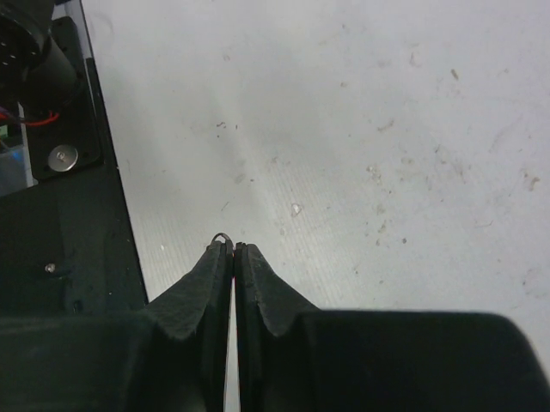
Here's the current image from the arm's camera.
depth offset the spot at <253, 142> relative to the spot at <121, 370>: 327 mm
the spot at <8, 212> distance from the black base rail at <64, 249>: 72 mm
depth at the black base rail at <64, 249>: 319 mm
point-to-point distance the spot at <207, 261>–the spot at <61, 66>: 319 mm
the spot at <82, 296> vs the spot at <207, 261> closest: the spot at <207, 261>
the spot at <106, 46> rearward offset from the spot at <8, 212>: 73 mm
